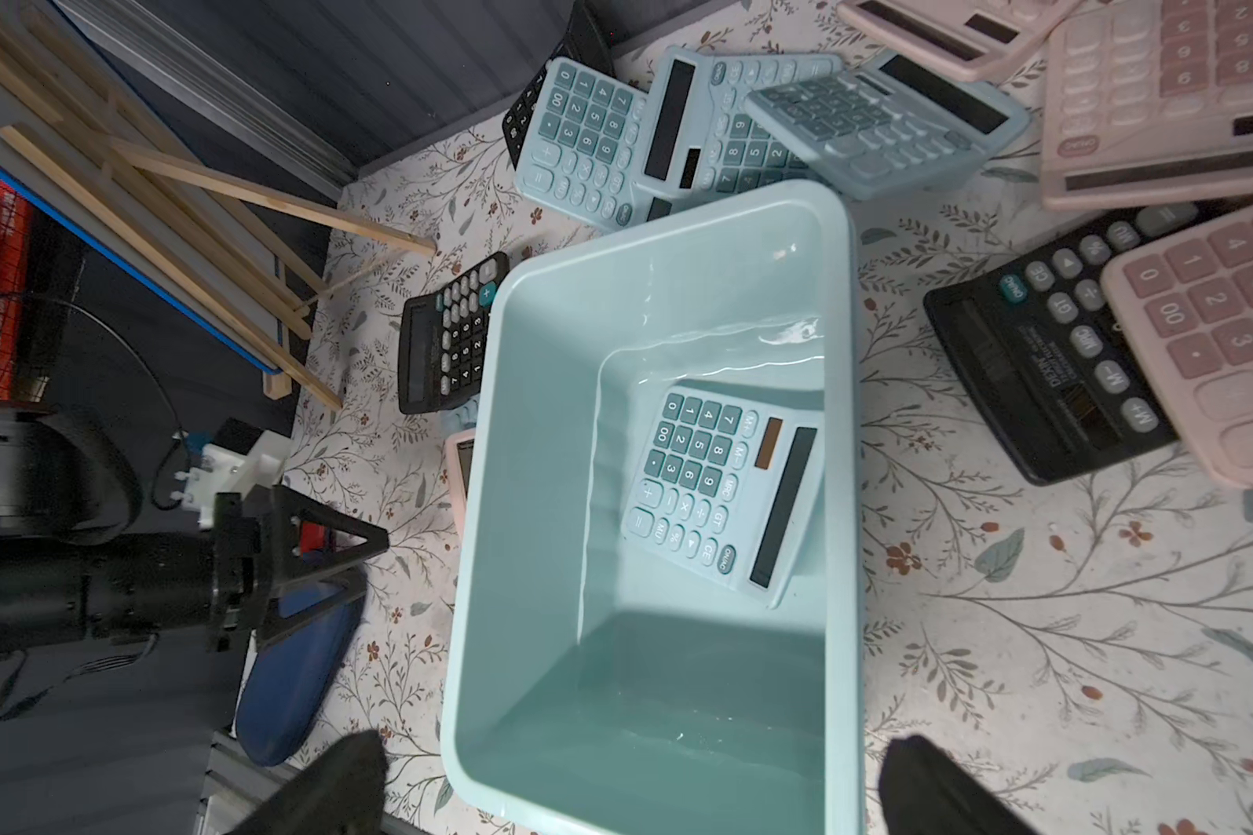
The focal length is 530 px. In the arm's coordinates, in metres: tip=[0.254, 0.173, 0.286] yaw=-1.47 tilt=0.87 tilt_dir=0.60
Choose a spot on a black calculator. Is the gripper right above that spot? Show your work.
Black calculator: pixel (1024, 325)
Spot straight below the gripper: (864, 664)
Gap right in the image ≈ 0.107 m
Gap up in the image ≈ 0.175 m
Image right, in the arm's axes = (cos(yaw), sin(yaw)) = (cos(-1.47), sin(-1.47)) = (0.101, -0.995)
Image up, in the arm's axes = (-sin(yaw), cos(yaw)) = (0.995, 0.101)
Move = gap right * image right + gap up * image up = 0.107 * (0.101, -0.995) + 0.175 * (0.995, 0.101) = (0.185, -0.089) m
Target = tip + move = (0.254, 0.173) + (0.185, -0.089) = (0.439, 0.084) m
Length of the move = sqrt(0.185^2 + (-0.089)^2) = 0.205 m
Lined up (within 0.02 m)? 0.205 >= 0.02, so no
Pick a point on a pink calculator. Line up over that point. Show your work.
Pink calculator: pixel (1203, 96)
Spot straight below the gripper: (864, 664)
Gap right in the image ≈ 0.203 m
Gap up in the image ≈ 0.281 m
Image right, in the arm's axes = (cos(yaw), sin(yaw)) = (cos(-1.47), sin(-1.47)) = (0.101, -0.995)
Image up, in the arm's axes = (-sin(yaw), cos(yaw)) = (0.995, 0.101)
Move = gap right * image right + gap up * image up = 0.203 * (0.101, -0.995) + 0.281 * (0.995, 0.101) = (0.300, -0.174) m
Target = tip + move = (0.254, 0.173) + (0.300, -0.174) = (0.554, -0.001) m
Length of the move = sqrt(0.300^2 + (-0.174)^2) = 0.347 m
Already lined up (within 0.02 m)? 0.347 >= 0.02, so no
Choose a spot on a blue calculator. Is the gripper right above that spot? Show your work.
Blue calculator: pixel (883, 125)
Spot straight below the gripper: (864, 664)
Gap right in the image ≈ 0.052 m
Gap up in the image ≈ 0.311 m
Image right, in the arm's axes = (cos(yaw), sin(yaw)) = (cos(-1.47), sin(-1.47)) = (0.101, -0.995)
Image up, in the arm's axes = (-sin(yaw), cos(yaw)) = (0.995, 0.101)
Move = gap right * image right + gap up * image up = 0.052 * (0.101, -0.995) + 0.311 * (0.995, 0.101) = (0.315, -0.020) m
Target = tip + move = (0.254, 0.173) + (0.315, -0.020) = (0.569, 0.153) m
Length of the move = sqrt(0.315^2 + (-0.020)^2) = 0.316 m
Lined up (within 0.02 m)? 0.316 >= 0.02, so no
